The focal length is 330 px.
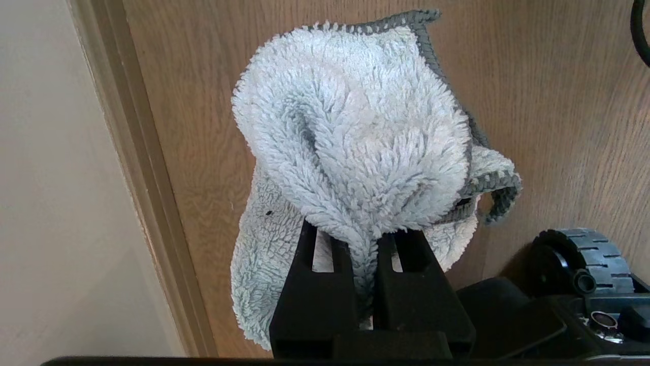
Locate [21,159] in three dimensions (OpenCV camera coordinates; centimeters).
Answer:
(-26.5, -2.5, 28.4)

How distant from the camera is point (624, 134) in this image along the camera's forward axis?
0.45 meters

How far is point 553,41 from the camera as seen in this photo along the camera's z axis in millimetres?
405

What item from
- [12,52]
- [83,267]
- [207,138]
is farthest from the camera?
[207,138]

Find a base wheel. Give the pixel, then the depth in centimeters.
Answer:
(583, 258), 41.8 centimeters

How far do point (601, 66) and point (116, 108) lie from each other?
23.57 inches

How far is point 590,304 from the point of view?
353mm

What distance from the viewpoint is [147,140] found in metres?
0.43

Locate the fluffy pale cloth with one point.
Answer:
(356, 143)

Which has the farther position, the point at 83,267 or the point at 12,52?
the point at 83,267

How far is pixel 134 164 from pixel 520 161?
0.53 m

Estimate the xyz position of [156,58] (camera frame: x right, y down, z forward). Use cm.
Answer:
(-21.0, -16.0, 40.3)

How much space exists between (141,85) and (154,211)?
0.556 feet

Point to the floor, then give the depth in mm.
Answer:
[558,127], 447 mm

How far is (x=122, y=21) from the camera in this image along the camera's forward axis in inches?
14.76

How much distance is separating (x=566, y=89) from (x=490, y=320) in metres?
0.31

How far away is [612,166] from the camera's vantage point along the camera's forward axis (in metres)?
0.47

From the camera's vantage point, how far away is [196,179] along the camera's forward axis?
0.48 metres

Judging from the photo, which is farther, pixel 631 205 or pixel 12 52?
pixel 631 205

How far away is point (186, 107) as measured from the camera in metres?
0.43
